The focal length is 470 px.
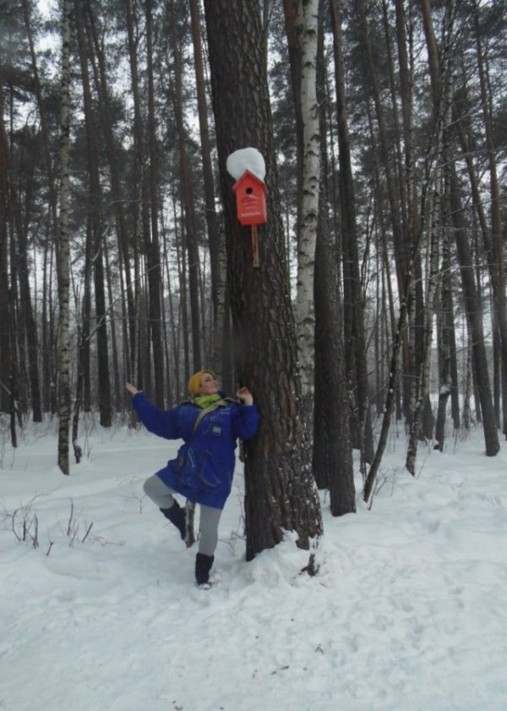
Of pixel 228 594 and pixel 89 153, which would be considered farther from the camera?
pixel 89 153

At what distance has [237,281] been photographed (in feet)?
10.5

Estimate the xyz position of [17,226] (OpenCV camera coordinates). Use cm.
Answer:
(-580, -315, 1158)

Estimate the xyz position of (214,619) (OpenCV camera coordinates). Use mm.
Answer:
(-215, 1441, 2576)

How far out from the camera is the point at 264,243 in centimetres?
316

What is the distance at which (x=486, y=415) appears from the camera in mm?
10008

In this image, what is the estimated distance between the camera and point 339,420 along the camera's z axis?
15.9ft

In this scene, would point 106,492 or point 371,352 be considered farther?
point 371,352

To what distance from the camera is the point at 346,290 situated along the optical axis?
938 centimetres

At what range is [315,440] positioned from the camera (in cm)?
533

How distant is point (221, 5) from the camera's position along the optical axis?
312 centimetres

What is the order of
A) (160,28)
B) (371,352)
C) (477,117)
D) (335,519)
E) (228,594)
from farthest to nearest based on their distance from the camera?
(371,352)
(160,28)
(477,117)
(335,519)
(228,594)

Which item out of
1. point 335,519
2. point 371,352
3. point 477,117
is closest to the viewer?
point 335,519

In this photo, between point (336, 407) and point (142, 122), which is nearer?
point (336, 407)

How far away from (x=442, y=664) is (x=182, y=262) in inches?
753

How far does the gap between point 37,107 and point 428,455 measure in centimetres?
1375

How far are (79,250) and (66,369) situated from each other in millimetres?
13858

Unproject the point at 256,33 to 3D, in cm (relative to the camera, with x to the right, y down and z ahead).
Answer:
(2, -216, 317)

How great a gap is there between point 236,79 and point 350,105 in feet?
30.6

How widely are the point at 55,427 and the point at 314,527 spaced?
11.3 meters

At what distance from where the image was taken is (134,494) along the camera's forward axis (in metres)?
5.50

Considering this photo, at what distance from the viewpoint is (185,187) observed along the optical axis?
13211mm

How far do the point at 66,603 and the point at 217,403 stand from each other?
1491mm
